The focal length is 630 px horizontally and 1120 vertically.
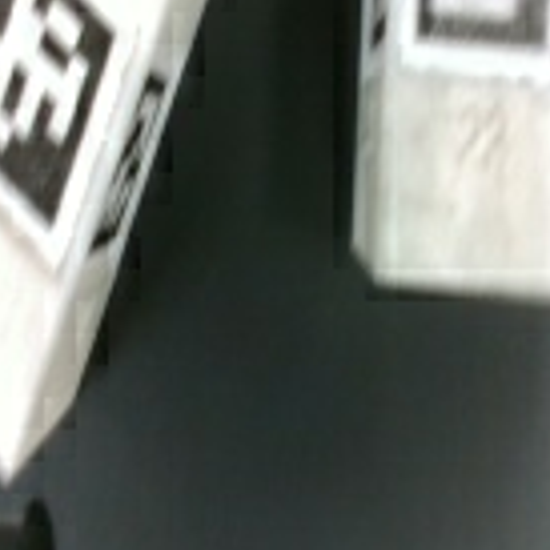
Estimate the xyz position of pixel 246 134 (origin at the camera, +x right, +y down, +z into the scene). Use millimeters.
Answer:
(-6, -16, 127)

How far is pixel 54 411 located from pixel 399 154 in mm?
65

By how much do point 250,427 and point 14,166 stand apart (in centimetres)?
5.5

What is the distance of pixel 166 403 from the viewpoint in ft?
0.426

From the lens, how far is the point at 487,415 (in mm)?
131

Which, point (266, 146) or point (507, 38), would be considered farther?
point (266, 146)

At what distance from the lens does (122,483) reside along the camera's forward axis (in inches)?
5.12

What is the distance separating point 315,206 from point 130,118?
43 millimetres

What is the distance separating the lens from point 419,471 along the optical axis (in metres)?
0.132

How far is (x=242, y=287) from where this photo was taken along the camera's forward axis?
5.07 inches

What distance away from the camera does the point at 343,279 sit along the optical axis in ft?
0.424

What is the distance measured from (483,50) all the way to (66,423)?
0.089m

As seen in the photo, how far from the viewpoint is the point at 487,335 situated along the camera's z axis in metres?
0.131

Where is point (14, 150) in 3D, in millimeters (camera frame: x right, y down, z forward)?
(-40, -11, 97)

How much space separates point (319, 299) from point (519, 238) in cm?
4.3

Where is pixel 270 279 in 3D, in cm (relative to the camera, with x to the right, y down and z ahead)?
(-0.1, 0.0, 12.9)

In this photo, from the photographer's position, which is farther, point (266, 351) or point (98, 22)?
point (266, 351)

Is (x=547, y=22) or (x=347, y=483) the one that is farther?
(x=347, y=483)

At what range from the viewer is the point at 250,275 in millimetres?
129

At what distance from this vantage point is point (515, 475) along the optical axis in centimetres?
13.2
